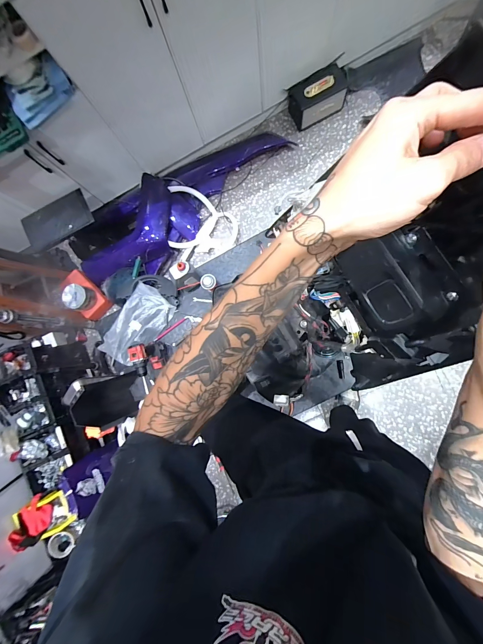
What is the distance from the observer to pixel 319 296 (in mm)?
423

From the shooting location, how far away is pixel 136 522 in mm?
207

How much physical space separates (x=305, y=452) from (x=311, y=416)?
83.6 centimetres

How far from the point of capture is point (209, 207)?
4.771 ft

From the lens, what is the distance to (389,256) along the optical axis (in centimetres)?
27.0

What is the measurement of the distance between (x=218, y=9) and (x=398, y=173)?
136.4 centimetres

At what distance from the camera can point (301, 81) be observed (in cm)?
130.5

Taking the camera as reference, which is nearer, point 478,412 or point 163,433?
point 478,412

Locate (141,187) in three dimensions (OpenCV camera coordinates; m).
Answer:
(-0.556, -0.749, 1.524)

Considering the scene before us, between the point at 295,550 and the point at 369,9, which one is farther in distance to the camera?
the point at 369,9

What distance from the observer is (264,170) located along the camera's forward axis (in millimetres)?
1441

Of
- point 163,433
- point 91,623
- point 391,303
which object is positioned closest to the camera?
point 91,623

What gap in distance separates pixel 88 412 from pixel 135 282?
61.4 cm

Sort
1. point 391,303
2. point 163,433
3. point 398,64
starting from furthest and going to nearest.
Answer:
point 398,64
point 391,303
point 163,433

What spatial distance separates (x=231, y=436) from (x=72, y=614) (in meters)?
0.391

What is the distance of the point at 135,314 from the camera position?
4.058 ft

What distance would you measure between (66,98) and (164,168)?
1.697ft

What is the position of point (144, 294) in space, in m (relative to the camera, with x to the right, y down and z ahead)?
(-0.450, -0.126, 1.268)

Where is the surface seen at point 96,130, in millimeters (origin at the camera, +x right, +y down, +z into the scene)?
(-657, -864, 1240)

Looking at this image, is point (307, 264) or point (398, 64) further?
point (398, 64)

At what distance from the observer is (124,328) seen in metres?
1.223

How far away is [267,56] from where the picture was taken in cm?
118.4

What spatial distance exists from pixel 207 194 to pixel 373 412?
137.1 centimetres
